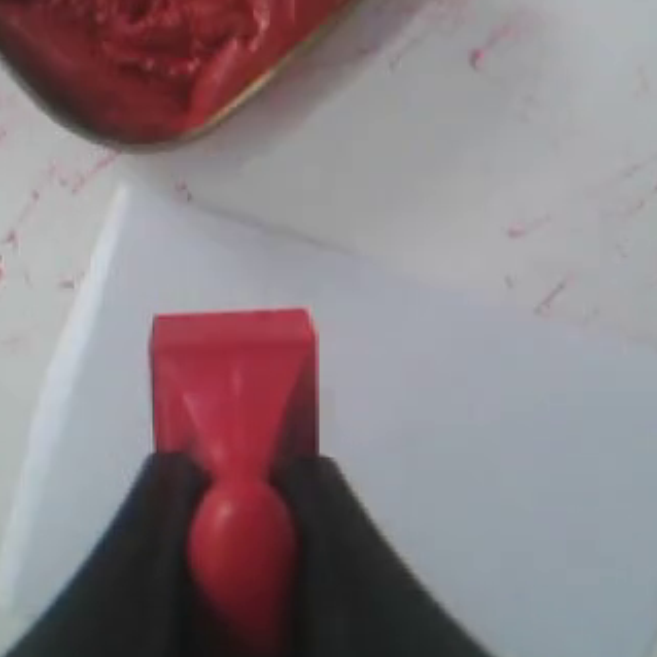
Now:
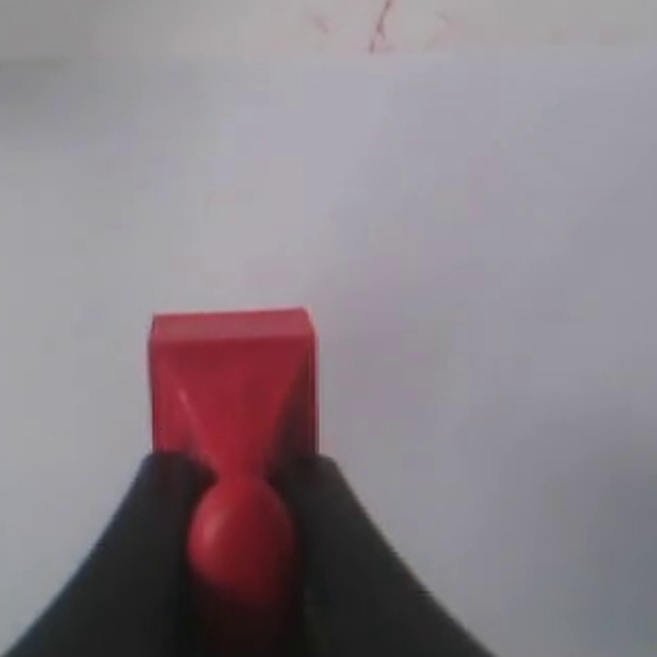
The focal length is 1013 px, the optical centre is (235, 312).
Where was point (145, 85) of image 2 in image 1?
[372, 279]
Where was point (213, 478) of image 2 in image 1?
moved
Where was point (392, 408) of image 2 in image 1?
[452, 551]
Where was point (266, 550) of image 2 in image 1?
moved
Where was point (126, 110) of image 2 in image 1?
[352, 291]
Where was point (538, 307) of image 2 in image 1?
[576, 517]
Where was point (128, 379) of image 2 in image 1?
hidden
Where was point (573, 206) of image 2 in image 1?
[626, 460]
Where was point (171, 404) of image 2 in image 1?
moved
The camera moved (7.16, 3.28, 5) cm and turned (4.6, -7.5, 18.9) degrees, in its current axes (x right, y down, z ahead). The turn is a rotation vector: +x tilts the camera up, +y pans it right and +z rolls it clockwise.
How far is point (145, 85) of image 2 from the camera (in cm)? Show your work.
In image 1: (372, 279)
Lens distortion: small
Corrected for the turn = (372, 279) rotated by (-4.6, 7.5, -18.9) degrees = (502, 293)
Shift in x = 502 − 145 = 357 px
Pixels from centre = 502 − 235 = 267 px
Depth = (focal length × move right − pixels from centre × move ahead) ÷ shift = (1013 × 7.16 − 267 × 5) ÷ 357 = (7253.08 − 1335) ÷ 357 = 5918.08 ÷ 357 = 16.6 cm
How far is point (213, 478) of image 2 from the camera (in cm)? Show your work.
In image 1: it moved, so can't triangulate
Depth by eye ≈ 10.9 cm
